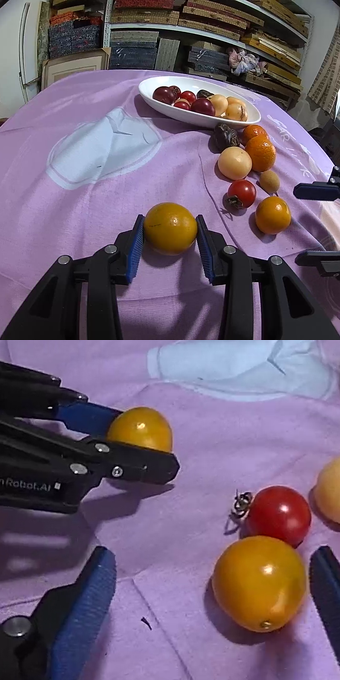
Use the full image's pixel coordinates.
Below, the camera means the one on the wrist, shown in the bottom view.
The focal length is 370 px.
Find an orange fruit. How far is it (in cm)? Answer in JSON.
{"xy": [258, 583], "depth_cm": 13.3}
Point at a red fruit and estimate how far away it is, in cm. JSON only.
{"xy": [280, 514], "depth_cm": 16.7}
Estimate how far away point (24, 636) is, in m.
0.07
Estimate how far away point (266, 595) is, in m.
0.13
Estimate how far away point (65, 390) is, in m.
0.20
